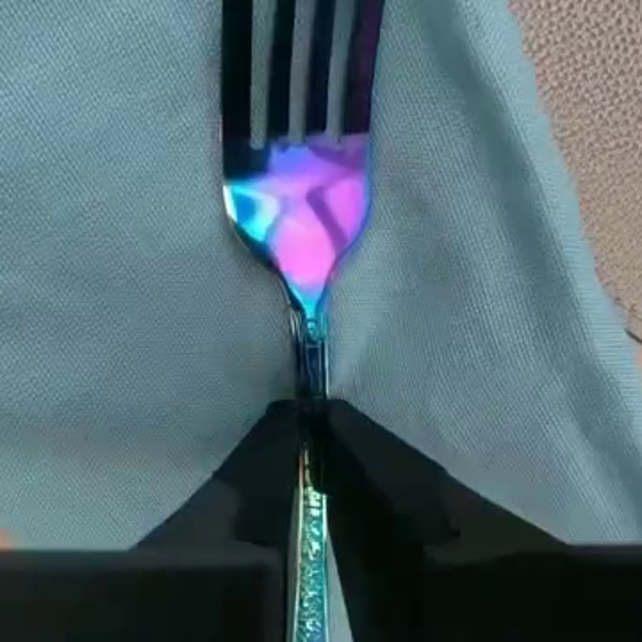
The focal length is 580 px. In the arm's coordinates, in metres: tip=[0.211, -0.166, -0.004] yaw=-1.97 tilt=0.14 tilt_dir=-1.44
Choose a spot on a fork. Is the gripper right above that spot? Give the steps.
Fork: at (298, 197)
Spot straight below the gripper: (306, 420)
Error right in the image ≈ -0.003 m
Error up in the image ≈ 0.042 m
Image right, in the arm's axes = (cos(yaw), sin(yaw)) = (cos(-1.97), sin(-1.97)) = (-0.389, -0.921)
Image up, in the arm's axes = (-sin(yaw), cos(yaw)) = (0.921, -0.389)
Move = error right × image right + error up × image up = -0.003 × (-0.389, -0.921) + 0.042 × (0.921, -0.389) = (0.040, -0.014) m
Target = tip + move = (0.211, -0.166) + (0.040, -0.014) = (0.251, -0.180) m
Length of the move = √(0.040² + (-0.014)²) = 0.042 m
Lined up (within 0.02 m)? 0.042 ≥ 0.02, so no
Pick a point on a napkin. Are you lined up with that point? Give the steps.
Napkin: at (38, 268)
Spot straight below the gripper: (306, 420)
Error right in the image ≈ -0.048 m
Error up in the image ≈ 0.031 m
Image right, in the arm's axes = (cos(yaw), sin(yaw)) = (cos(-1.97), sin(-1.97)) = (-0.389, -0.921)
Image up, in the arm's axes = (-sin(yaw), cos(yaw)) = (0.921, -0.389)
Move = error right × image right + error up × image up = -0.048 × (-0.389, -0.921) + 0.031 × (0.921, -0.389) = (0.047, 0.032) m
Target = tip + move = (0.211, -0.166) + (0.047, 0.032) = (0.258, -0.134) m
Length of the move = √(0.047² + 0.032²) = 0.057 m
Lined up (within 0.02 m)? 0.057 ≥ 0.02, so no
